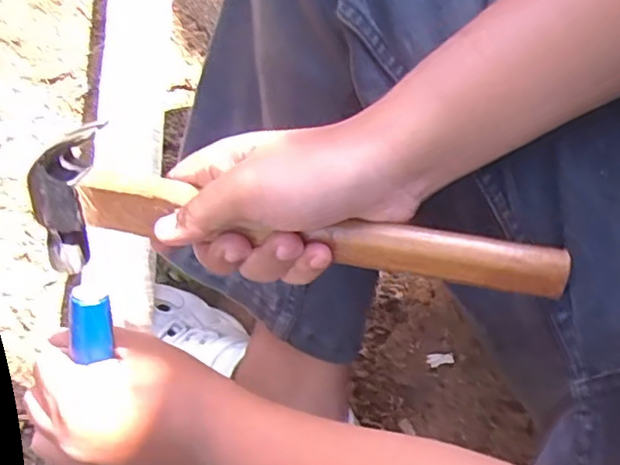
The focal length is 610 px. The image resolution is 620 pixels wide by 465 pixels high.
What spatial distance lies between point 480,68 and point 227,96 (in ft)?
0.689

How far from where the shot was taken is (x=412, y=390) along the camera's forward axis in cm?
53.6

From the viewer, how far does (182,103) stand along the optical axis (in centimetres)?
59.6

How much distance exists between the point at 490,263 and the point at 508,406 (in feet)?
0.747

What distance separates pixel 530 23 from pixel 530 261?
110 mm

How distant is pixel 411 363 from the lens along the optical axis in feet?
1.780

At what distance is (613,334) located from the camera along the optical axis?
0.945 feet

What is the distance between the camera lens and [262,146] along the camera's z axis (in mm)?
294

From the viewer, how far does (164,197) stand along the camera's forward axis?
32.0 cm

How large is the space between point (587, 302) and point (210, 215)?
189mm

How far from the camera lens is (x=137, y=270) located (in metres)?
0.496

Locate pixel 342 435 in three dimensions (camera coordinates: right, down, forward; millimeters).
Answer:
(15, 97, 293)

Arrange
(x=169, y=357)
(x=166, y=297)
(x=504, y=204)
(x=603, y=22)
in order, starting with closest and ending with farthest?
(x=603, y=22)
(x=504, y=204)
(x=169, y=357)
(x=166, y=297)

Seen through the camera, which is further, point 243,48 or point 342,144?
point 243,48

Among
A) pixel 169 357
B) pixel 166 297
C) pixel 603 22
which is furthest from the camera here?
pixel 166 297

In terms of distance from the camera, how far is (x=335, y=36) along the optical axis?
1.137ft

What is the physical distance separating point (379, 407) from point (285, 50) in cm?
33.3

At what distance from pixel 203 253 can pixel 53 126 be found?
0.317 m

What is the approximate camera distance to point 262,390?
1.527 feet

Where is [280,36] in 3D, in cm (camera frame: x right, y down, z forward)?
(-1.8, -11.9, 37.2)

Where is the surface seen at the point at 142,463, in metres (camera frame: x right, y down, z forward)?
(-0.101, 0.140, 0.373)

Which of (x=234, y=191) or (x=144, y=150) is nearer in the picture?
(x=234, y=191)

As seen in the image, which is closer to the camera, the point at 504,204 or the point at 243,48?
the point at 504,204
